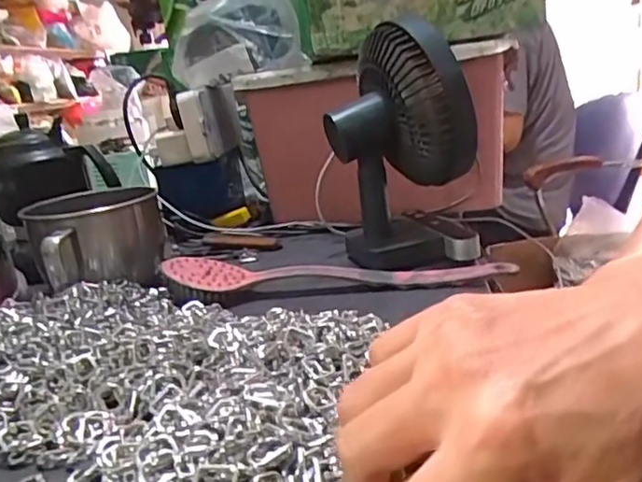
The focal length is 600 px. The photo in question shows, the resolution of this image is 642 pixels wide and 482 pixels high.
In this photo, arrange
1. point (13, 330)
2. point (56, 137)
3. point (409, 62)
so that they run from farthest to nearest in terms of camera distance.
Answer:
point (56, 137) → point (409, 62) → point (13, 330)

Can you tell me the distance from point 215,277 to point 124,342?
0.463 feet

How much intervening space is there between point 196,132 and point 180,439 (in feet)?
1.636

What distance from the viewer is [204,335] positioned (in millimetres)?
425

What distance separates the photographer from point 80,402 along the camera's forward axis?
1.297 ft

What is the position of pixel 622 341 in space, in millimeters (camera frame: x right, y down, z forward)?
(95, 32, 189)

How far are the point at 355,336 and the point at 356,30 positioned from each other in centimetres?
41.0

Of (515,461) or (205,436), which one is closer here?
(515,461)

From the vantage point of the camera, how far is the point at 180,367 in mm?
395

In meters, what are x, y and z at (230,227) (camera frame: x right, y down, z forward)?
(-0.116, -0.017, 0.779)

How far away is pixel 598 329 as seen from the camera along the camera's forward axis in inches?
7.67

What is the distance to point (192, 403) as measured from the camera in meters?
0.342

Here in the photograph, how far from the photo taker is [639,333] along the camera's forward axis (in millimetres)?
191

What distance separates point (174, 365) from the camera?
39.5cm

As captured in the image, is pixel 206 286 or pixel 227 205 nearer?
pixel 206 286

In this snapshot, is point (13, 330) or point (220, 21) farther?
point (220, 21)

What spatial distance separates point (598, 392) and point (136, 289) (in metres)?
0.477

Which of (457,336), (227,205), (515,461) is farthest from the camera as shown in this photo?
(227,205)

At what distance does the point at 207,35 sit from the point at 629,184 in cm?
115.5

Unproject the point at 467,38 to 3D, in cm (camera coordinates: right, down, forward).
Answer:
(17.0, -23.6, 70.1)

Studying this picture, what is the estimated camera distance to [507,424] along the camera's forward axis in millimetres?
173

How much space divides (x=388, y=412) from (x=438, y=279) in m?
0.342

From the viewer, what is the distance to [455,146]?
543 millimetres
